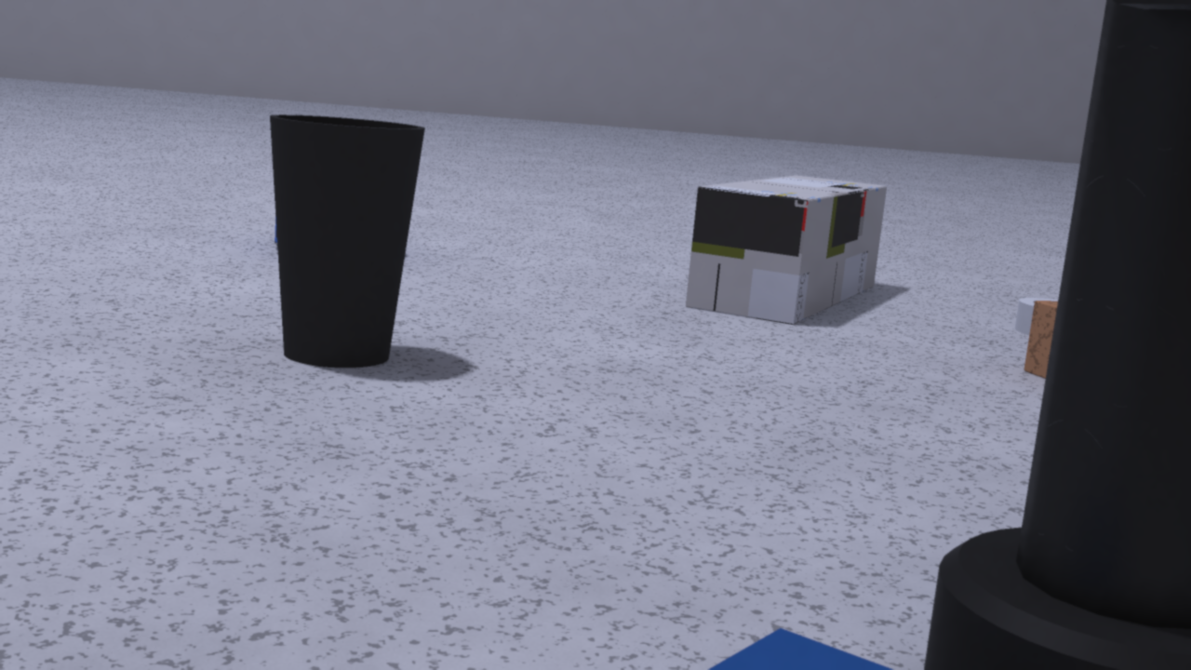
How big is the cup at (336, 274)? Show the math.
True size ≈ 11.2 cm
Edges: (330, 367), (347, 118)
Size in the image = √((347 − 330)² + (367 − 118)²) = 250 px
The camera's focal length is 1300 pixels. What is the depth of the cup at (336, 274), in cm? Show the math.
Depth = focal length × true size / size in the image = 1300 × 11.2 / 250 = 58.2 cm
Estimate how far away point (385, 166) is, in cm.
56.5
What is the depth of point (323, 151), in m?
0.556
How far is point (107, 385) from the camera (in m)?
0.522
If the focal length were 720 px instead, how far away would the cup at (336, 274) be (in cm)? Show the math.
Depth = focal length × true size / size in the image = 720 × 11.2 / 250 = 32.3 cm
